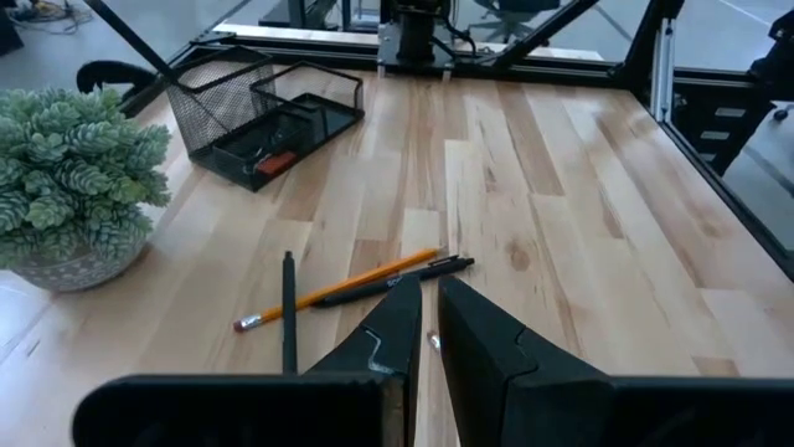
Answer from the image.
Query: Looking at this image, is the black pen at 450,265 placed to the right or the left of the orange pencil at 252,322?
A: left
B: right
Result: B
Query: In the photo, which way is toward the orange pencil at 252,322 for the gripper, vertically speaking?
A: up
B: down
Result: B
